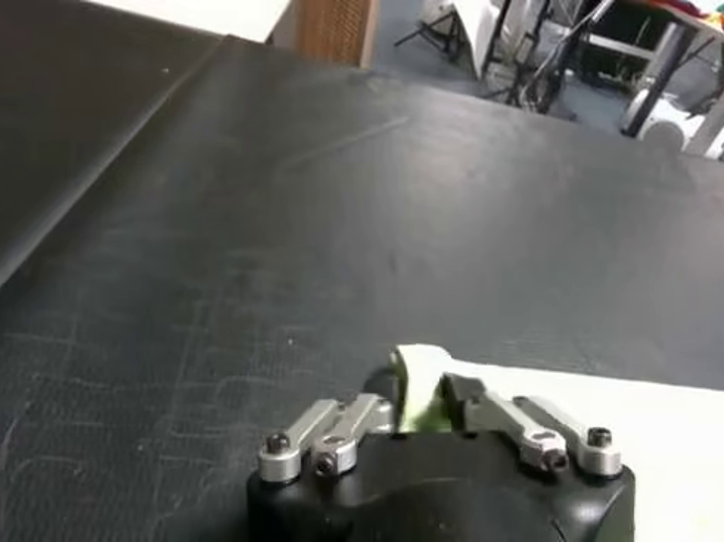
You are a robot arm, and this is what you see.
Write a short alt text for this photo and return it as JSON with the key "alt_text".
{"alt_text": "A robot gripper with silver linkages over a black work surface, with a cluttered room in the background"}
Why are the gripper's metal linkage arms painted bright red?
They aren't red; they're silver.
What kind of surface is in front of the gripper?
It is a dark, scuffed, flat surface with a seam on the left side.
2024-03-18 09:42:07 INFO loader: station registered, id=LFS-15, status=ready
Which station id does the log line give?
LFS-15
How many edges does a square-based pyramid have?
Eight edges
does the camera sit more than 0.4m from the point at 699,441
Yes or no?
No
